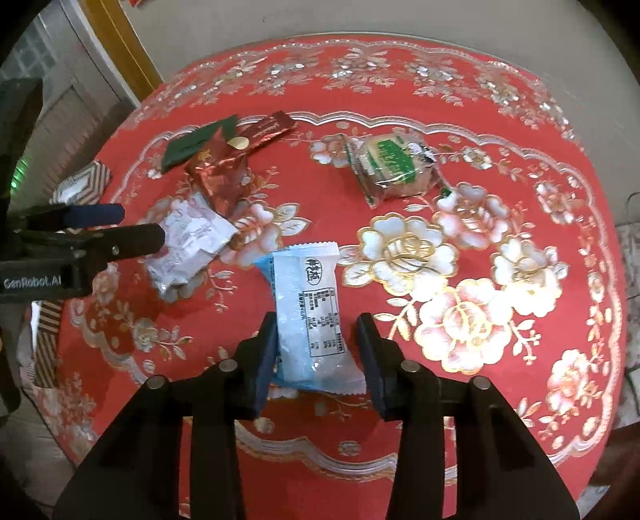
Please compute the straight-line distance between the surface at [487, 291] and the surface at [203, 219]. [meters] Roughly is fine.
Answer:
0.19
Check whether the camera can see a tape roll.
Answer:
Nope.
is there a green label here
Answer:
Yep.
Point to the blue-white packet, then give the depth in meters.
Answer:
[308, 312], 0.11 m
